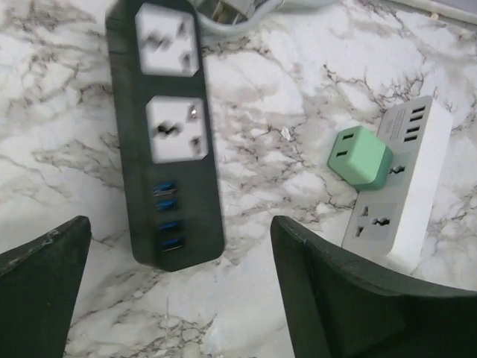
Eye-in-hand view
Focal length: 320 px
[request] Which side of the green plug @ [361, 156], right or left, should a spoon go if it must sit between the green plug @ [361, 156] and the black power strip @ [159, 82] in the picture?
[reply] left
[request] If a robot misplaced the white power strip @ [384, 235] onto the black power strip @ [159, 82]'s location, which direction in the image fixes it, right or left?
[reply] right
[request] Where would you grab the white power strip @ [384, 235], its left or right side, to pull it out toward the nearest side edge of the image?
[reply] right
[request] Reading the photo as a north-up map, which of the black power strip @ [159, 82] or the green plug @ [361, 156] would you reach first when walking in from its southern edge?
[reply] the green plug
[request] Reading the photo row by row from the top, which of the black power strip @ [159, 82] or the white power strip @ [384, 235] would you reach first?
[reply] the black power strip
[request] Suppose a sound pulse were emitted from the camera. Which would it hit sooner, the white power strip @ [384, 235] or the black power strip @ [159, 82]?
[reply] the black power strip
